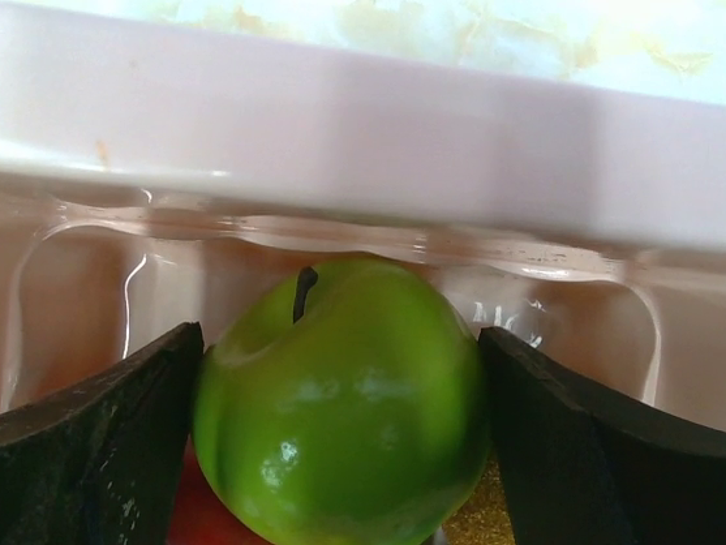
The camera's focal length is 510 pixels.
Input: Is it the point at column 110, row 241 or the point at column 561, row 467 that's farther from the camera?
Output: The point at column 110, row 241
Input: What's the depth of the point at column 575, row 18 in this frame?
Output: Roughly 184 millimetres
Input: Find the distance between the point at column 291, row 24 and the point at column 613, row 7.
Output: Roughly 117 millimetres
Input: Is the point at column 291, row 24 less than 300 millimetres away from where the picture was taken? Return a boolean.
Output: True
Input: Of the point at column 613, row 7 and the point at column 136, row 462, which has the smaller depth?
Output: The point at column 136, row 462
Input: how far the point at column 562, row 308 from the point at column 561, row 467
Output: Roughly 82 millimetres
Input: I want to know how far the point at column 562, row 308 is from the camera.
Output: Roughly 168 millimetres
